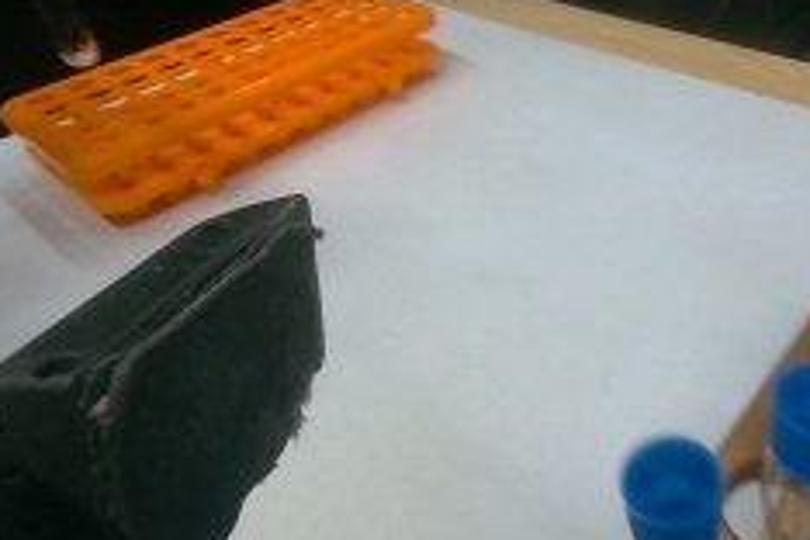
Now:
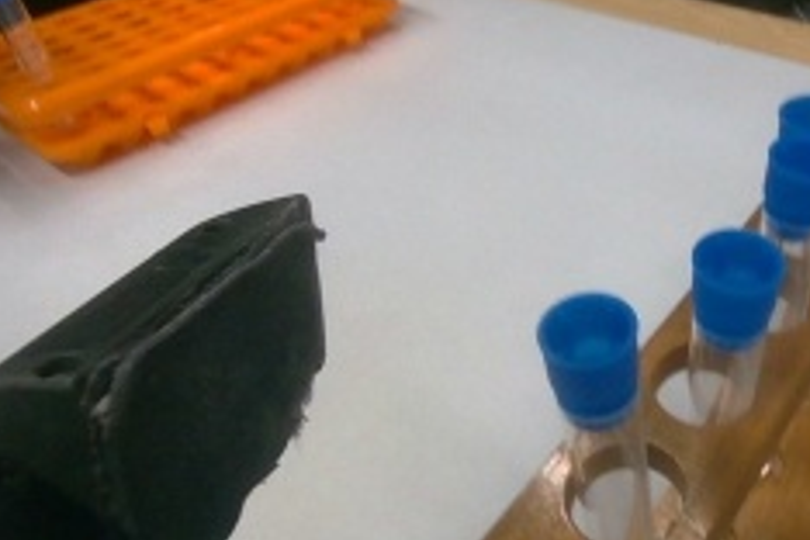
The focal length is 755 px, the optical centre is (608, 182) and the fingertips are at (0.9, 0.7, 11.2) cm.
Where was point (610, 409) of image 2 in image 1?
out of view
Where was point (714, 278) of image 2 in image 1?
[796, 421]
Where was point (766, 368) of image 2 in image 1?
out of view
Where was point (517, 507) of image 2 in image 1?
out of view
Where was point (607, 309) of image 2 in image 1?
[689, 459]
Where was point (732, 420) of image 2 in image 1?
out of view
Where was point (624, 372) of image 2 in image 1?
[707, 529]
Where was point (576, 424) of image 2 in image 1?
out of view
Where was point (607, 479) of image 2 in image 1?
out of view
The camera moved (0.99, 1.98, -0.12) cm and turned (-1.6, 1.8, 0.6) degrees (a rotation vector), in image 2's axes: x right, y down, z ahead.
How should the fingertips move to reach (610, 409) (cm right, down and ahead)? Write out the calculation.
In image 1: out of view, so can't triangulate
Estimated depth ≈ 12.2 cm
Right of the camera = (x - centre x) × depth / focal length = (610 - 608) × 12.2 / 755 = 0.0 cm
Down from the camera = (y - centre y) × depth / focal length = (409 - 182) × 12.2 / 755 = 3.7 cm
Offset = (right, down, depth) - fingertips = (0.0, 3.7, 12.2) - (0.9, 0.7, 11.2) = (-0.9, 3.0, 1.0) cm
Would closing now pinch that exact spot? no
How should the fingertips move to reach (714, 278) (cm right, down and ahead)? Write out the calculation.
In image 1: (796, 421)
Lens distortion: small
With the camera's turn undone = (796, 421) rotated by (1.6, -1.8, -0.6) degrees = (772, 395)
Shift in y = 395 - 278 = 117 px
Pixels from centre = 395 - 182 = 213 px
Depth = (focal length × move down - pixels from centre × move ahead) / shift = (755 × 1.98 - 213 × (-0.12)) / 117 = (1494.9 - (-25.56)) / 117 = 1520.46 / 117 = 13.0 cm
Right of the camera = (x - centre x) × depth / focal length = (714 - 608) × 13.0 / 755 = 1.8 cm
Down from the camera = (y - centre y) × depth / focal length = (278 - 182) × 13.0 / 755 = 1.7 cm
Offset = (right, down, depth) - fingertips = (1.8, 1.7, 13.0) - (0.9, 0.7, 11.2) = (0.9, 1.0, 1.8) cm
Would closing now pinch that exact spot? maybe
